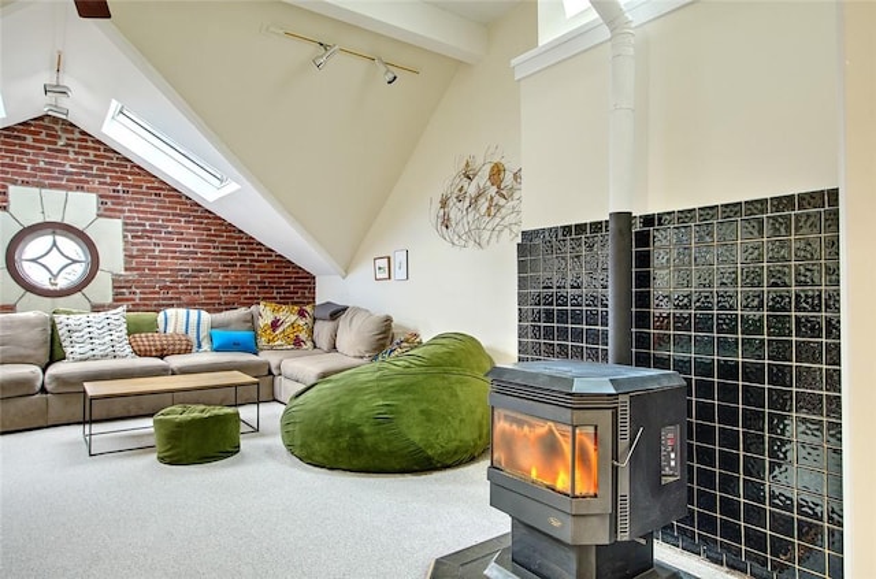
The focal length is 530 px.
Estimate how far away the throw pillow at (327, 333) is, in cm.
553.1
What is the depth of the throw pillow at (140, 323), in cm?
515.2
